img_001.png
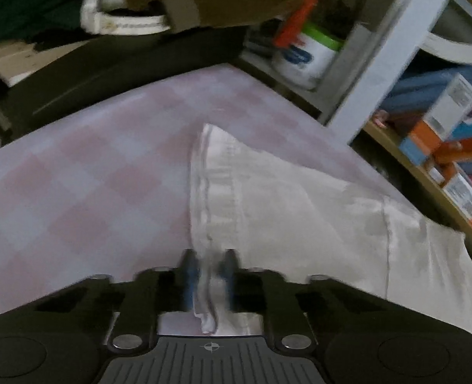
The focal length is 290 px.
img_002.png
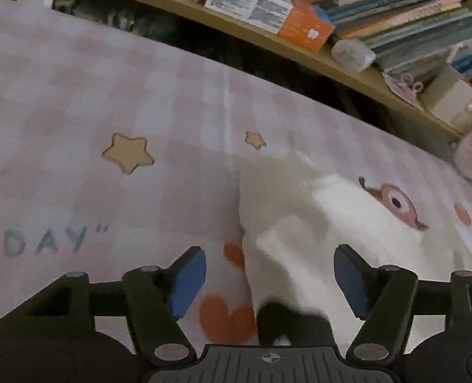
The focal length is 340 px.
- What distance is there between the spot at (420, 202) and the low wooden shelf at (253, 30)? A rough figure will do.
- around 0.26 metres
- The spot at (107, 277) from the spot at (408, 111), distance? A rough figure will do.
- around 0.42 metres
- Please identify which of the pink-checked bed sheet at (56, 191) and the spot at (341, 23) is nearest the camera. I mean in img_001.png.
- the pink-checked bed sheet at (56, 191)
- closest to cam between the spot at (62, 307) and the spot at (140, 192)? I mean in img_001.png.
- the spot at (62, 307)
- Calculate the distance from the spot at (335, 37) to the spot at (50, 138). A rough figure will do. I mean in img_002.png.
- around 0.35 metres
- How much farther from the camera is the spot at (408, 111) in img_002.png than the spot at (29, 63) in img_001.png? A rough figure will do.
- 0.22 metres
